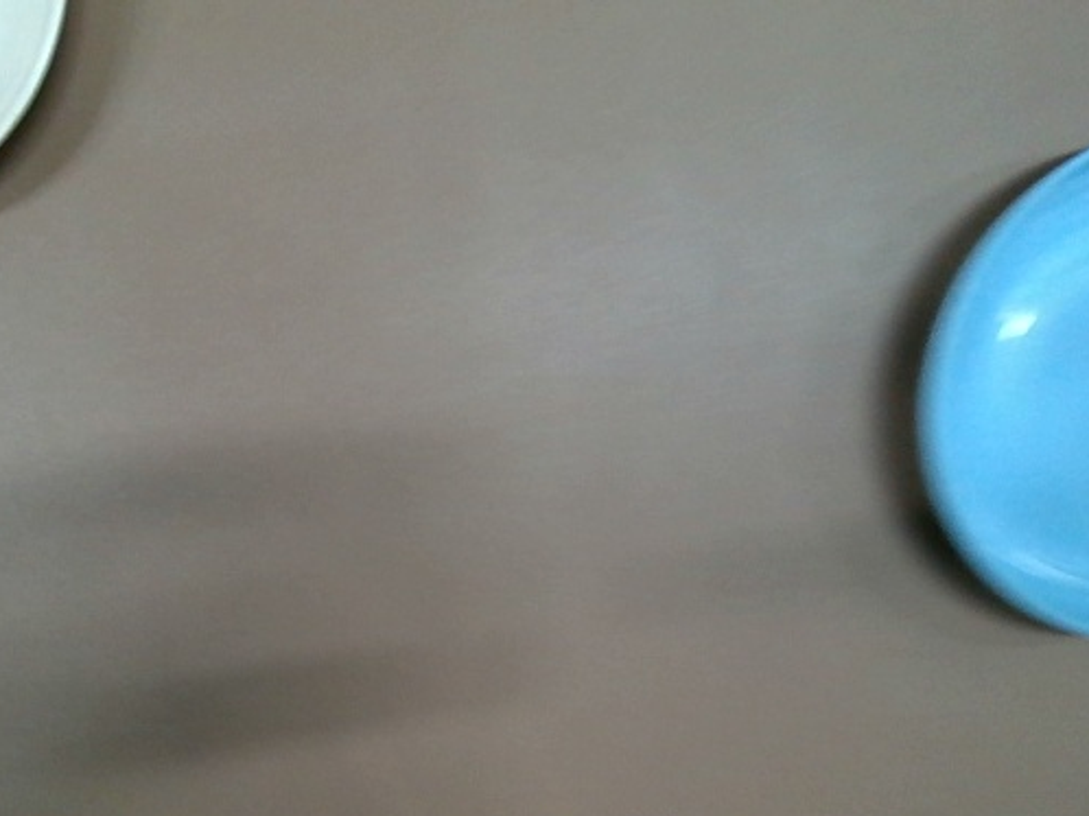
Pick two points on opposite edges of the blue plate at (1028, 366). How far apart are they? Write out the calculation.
Real span: about 15.4 cm
Edge pixels: (1025, 195), (1025, 609)
Span in the image = 609 - 195 = 414 px
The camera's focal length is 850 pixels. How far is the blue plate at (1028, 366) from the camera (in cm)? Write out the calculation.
Distance = focal length * real span / span in the image = 850 * 15.4 / 414 = 31.6 cm
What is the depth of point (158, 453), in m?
0.339
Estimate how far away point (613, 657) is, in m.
0.355
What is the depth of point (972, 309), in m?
0.311
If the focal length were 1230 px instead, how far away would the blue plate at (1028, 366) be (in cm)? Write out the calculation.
Distance = focal length * real span / span in the image = 1230 * 15.4 / 414 = 45.8 cm
